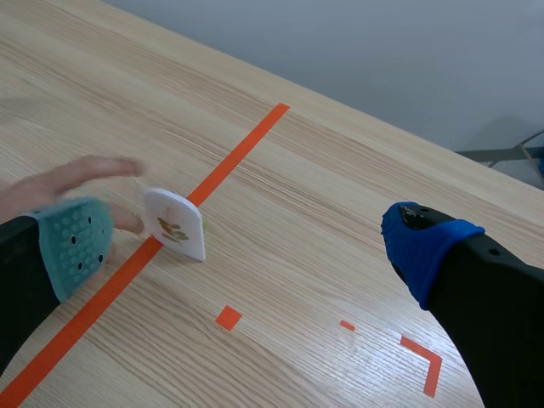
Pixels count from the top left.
Question: Judging from the image, how far is the spot at pixel (421,122) from the spot at pixel (24,306), in cm?
Answer: The spot at pixel (421,122) and the spot at pixel (24,306) are 142.9 cm apart.

Question: Depth estimate for the spot at pixel (24,306), please. Use cm.
Answer: The distance between the lens and the spot at pixel (24,306) is 7.9 cm.

Question: Camera distance of the spot at pixel (95,209), in cm?
Answer: From the lens, the spot at pixel (95,209) is about 10.1 cm away.

Question: distance from the spot at pixel (4,288) to the spot at pixel (95,209), in cm?
Answer: The direct distance between the spot at pixel (4,288) and the spot at pixel (95,209) works out to 3.3 cm.

Question: The spot at pixel (101,140) farther than the spot at pixel (86,344) by, in cm?
Answer: Seen from the camera, the spot at pixel (101,140) lies further off than the spot at pixel (86,344) by about 14.0 cm.

